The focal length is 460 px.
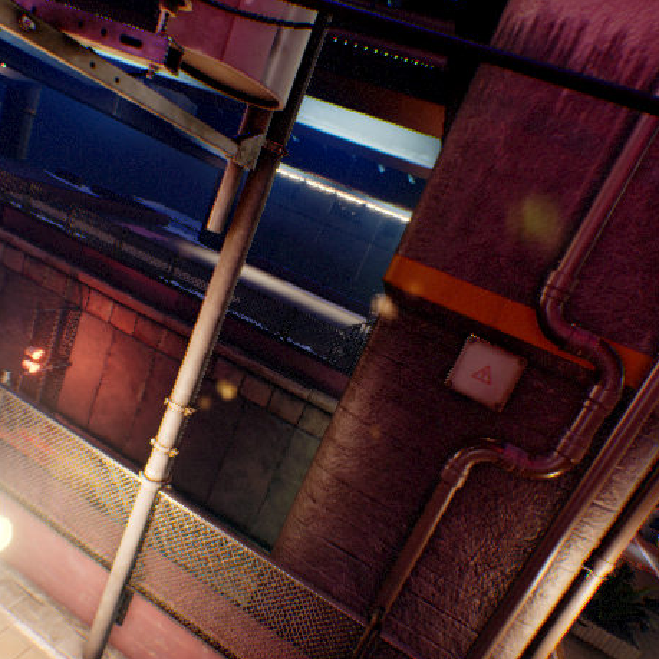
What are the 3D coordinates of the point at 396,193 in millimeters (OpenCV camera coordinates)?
(3506, -7246, 25450)

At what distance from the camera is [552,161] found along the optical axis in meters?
4.59

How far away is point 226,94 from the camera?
311 centimetres

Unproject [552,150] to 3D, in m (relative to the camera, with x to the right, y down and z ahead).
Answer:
(2.06, -1.67, 4.58)

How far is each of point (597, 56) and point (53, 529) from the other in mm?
7003

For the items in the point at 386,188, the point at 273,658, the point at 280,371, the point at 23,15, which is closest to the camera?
the point at 23,15

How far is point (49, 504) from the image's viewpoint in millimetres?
4621

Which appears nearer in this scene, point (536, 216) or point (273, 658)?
point (273, 658)

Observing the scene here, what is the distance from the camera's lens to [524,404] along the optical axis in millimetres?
4852

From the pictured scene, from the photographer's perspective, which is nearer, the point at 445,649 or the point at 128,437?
the point at 445,649

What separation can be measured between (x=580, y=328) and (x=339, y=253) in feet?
145

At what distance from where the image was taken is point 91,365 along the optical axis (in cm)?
1774

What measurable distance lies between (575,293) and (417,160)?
10.7 metres

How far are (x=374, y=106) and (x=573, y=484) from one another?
8.65 meters

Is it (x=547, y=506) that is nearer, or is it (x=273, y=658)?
(x=273, y=658)

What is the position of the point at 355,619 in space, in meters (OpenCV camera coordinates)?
(0.21, 2.40, 3.69)

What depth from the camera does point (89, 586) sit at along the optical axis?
15.7 ft

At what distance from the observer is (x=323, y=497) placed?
556 centimetres

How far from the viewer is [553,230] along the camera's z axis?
182 inches

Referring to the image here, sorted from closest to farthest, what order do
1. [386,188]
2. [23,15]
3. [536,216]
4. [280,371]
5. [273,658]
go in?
[23,15] < [273,658] < [536,216] < [280,371] < [386,188]

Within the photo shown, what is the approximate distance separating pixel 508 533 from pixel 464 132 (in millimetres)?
4198

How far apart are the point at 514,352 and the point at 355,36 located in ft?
22.9

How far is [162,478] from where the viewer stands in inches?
161
